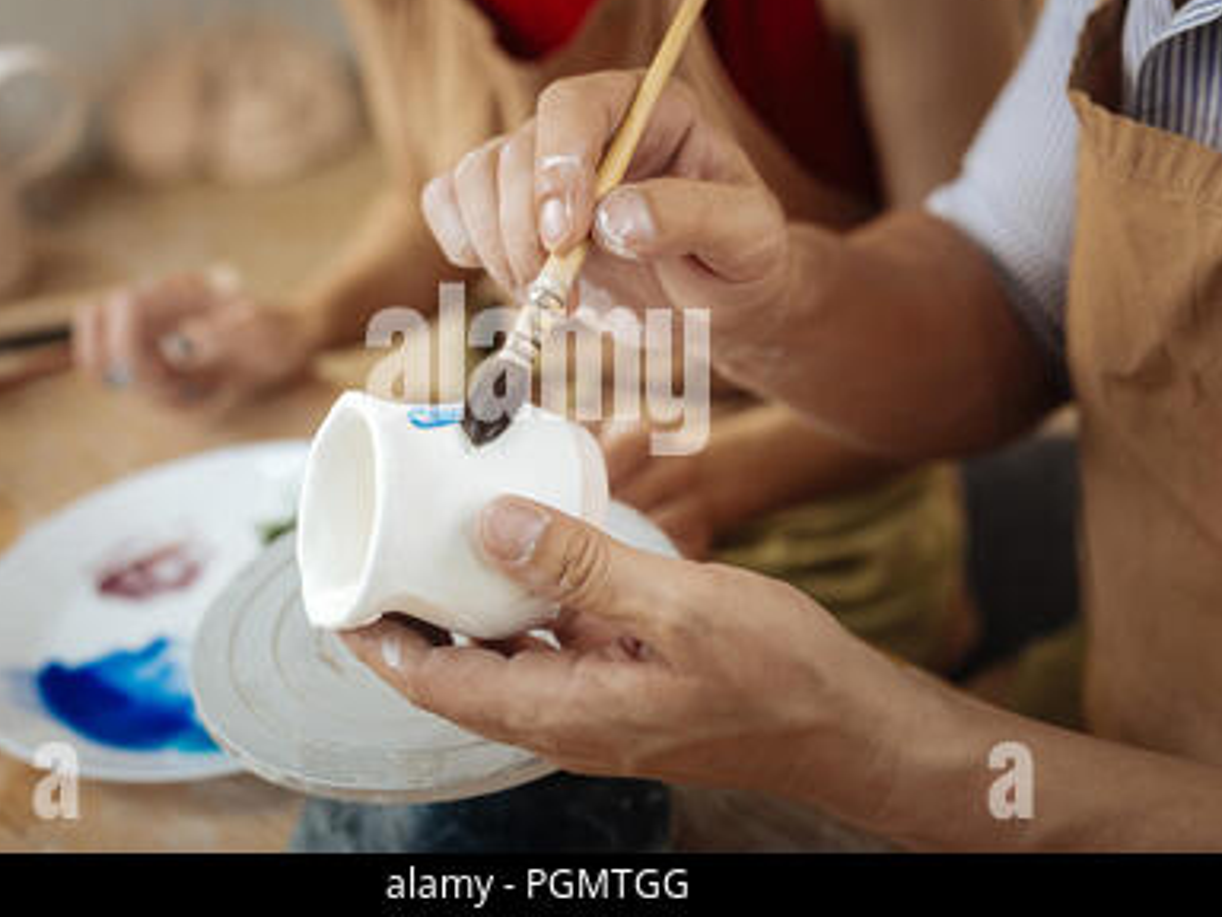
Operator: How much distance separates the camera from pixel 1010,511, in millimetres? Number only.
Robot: 1035
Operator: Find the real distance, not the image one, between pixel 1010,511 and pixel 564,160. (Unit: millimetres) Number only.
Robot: 514
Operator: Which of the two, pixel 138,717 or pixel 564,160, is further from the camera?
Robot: pixel 138,717
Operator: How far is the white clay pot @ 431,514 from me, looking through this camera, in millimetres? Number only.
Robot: 564
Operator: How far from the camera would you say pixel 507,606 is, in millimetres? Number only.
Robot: 584
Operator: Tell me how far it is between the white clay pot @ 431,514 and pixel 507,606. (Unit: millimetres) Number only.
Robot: 40
